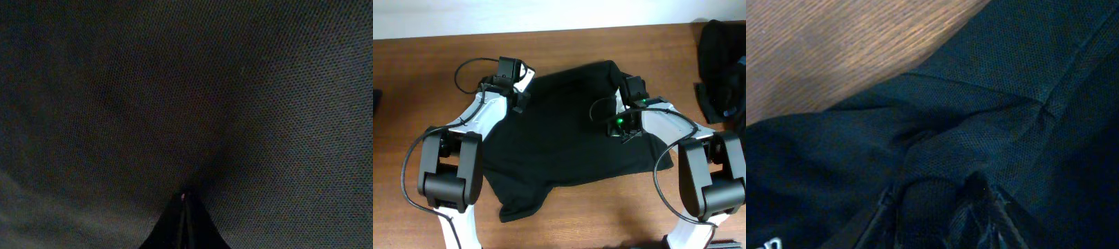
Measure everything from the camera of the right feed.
Is the tool tip left of the shirt at [990, 116]? Answer in JSON.
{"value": true}
What is the depth gap between the gripper fingertips and the shirt at [990, 116], along the approach direction only (mm)? Roughly is fine. Answer in JSON.
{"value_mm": 26}
vertical offset of the shirt at [990, 116] from the tool axis in the gripper's frame (mm)? Roughly is fine. Answer in JSON. Use signs: + is up.
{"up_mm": 21}
